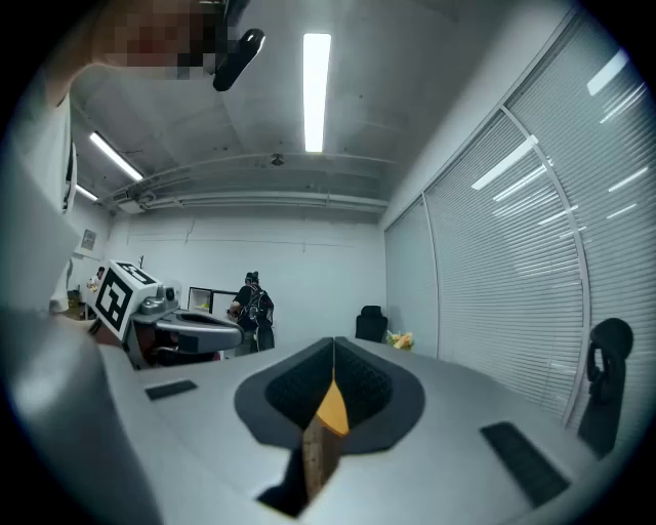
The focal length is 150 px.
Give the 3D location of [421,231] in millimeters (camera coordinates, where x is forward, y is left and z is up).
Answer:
(1530, -986, 323)

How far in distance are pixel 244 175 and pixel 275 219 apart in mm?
1190

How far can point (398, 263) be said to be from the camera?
2042 mm

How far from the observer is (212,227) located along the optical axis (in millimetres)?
2655

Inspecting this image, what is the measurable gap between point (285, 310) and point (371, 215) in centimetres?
233.6

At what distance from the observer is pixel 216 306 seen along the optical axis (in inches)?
67.22

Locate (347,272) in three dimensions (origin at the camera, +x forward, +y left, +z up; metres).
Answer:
(2.619, -0.290, -0.193)

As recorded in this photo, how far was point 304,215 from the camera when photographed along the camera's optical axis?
281.8 centimetres

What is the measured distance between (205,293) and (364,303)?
2390 mm

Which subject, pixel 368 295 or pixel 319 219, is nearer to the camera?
pixel 368 295

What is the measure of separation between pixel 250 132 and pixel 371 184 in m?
2.405

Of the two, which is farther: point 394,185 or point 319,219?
point 319,219

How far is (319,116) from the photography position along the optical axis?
1.161m

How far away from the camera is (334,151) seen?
88.96 inches

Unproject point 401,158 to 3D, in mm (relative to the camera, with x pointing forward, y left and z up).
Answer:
(1889, -1014, 1480)

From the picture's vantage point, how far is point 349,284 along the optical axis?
257.3cm

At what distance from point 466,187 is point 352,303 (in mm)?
2163

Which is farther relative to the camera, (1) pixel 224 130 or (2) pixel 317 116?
(1) pixel 224 130

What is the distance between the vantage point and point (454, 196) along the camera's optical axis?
1.048m

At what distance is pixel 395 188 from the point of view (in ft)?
6.989

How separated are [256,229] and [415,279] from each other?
106.04 inches
